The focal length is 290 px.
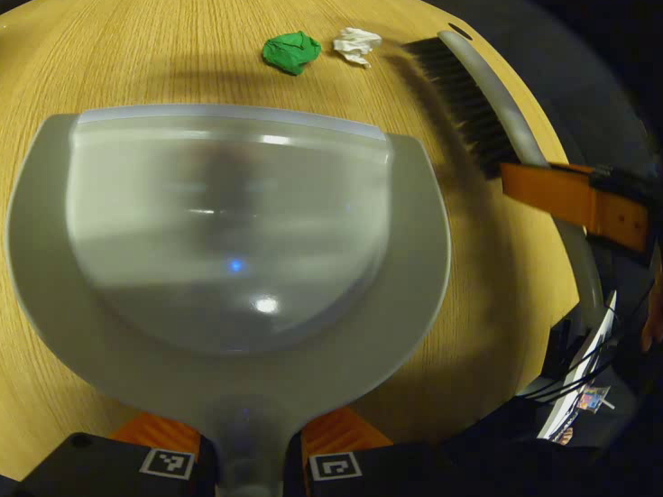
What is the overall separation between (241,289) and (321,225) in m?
0.060

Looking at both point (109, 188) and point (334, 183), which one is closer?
point (109, 188)

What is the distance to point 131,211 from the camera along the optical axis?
123mm

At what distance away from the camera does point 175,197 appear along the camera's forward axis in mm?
134

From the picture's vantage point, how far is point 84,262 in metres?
0.108

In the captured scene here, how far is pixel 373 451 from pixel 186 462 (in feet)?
0.190

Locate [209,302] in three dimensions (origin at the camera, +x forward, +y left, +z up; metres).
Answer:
(0.135, 0.061, -0.032)

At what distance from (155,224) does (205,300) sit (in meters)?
0.053

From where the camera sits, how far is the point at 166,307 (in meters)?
0.125

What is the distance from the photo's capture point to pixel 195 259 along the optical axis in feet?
0.444

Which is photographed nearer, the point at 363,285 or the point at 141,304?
the point at 141,304

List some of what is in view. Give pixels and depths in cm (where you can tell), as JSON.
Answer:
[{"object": "green paper ball", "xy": [290, 51]}, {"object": "broom", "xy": [474, 99]}, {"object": "grey dustpan", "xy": [231, 230], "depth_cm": 14.5}, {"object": "white crumpled paper", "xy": [356, 44]}]

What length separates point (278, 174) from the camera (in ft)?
0.509

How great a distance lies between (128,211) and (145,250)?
26 millimetres

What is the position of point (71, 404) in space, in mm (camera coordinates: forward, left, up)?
(97, 150, -112)

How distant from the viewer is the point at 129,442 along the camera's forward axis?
0.057 metres

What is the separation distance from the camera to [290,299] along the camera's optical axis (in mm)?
151
